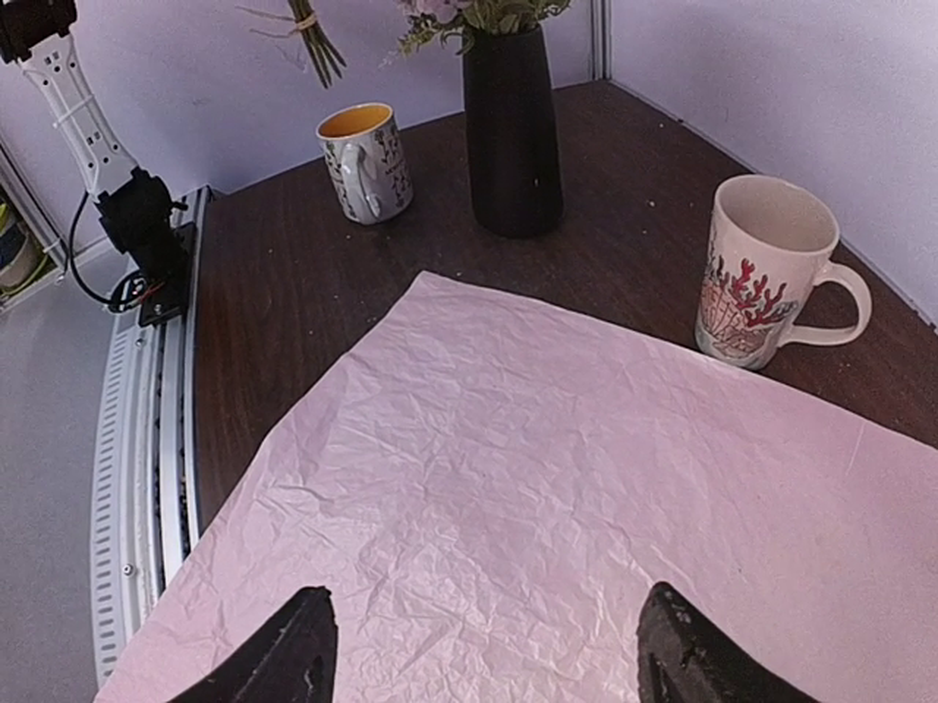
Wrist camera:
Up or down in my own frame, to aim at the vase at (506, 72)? Up, in the image.
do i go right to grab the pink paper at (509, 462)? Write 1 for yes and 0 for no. 1
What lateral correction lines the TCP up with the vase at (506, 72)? Looks like 2.2 centimeters to the right.
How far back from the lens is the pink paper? Estimated at 34.8 centimeters.
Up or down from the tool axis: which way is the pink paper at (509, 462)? Move down.
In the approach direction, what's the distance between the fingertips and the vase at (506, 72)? I'd say 37.3 centimeters.
